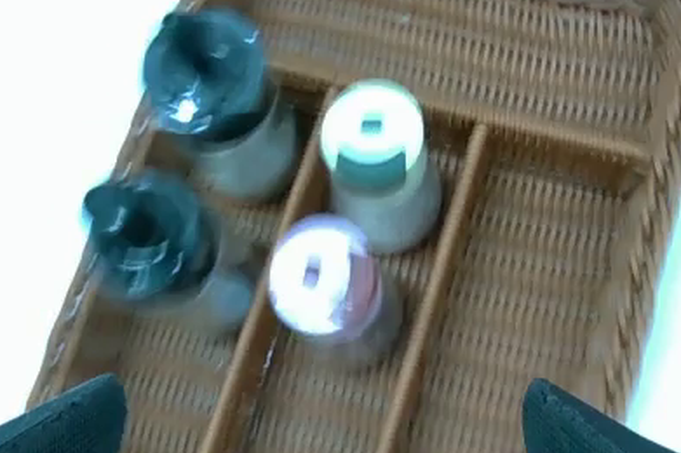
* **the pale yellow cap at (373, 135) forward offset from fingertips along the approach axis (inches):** 6.9
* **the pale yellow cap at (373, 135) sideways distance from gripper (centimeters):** right by 1.6
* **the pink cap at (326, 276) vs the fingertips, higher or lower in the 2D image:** higher
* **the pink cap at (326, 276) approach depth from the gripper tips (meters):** 0.118
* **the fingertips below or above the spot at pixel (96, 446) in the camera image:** above
